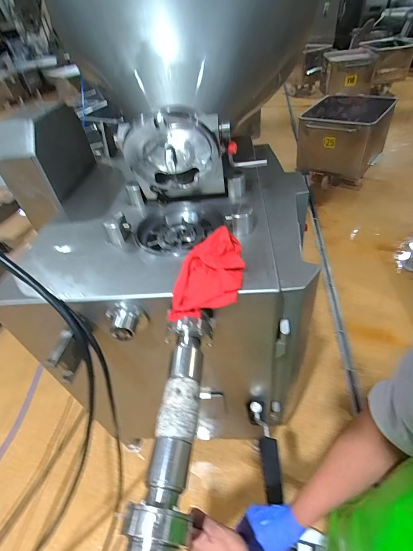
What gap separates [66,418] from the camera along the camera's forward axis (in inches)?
61.52

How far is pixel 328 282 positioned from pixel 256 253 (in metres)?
1.50

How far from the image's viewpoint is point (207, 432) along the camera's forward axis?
45.65 inches

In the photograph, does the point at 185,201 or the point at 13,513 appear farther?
the point at 13,513

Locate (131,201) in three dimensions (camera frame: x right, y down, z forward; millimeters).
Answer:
(-242, -239, 932)

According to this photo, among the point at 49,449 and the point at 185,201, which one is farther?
the point at 49,449

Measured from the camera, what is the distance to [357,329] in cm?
167.7

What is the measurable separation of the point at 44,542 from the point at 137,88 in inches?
67.94

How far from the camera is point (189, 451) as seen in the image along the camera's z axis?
0.46m

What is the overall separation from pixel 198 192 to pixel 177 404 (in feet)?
2.02

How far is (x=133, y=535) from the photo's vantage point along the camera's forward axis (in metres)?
0.37

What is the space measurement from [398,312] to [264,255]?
1.40m

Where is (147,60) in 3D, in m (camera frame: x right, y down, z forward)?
(-0.155, -0.561, 0.757)

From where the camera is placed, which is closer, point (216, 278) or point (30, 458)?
point (216, 278)

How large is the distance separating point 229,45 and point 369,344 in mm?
1581

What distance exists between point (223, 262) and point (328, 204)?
2.27 meters

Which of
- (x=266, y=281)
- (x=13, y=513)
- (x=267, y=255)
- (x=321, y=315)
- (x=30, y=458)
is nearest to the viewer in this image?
(x=266, y=281)

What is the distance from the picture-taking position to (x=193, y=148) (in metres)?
0.71

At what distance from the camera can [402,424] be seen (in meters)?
0.33

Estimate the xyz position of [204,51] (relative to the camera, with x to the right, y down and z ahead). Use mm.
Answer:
(-8, -826, 1070)

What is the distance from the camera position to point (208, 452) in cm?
135.8

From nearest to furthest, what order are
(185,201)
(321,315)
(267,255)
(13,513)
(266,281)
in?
(266,281)
(267,255)
(185,201)
(13,513)
(321,315)

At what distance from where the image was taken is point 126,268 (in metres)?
0.71
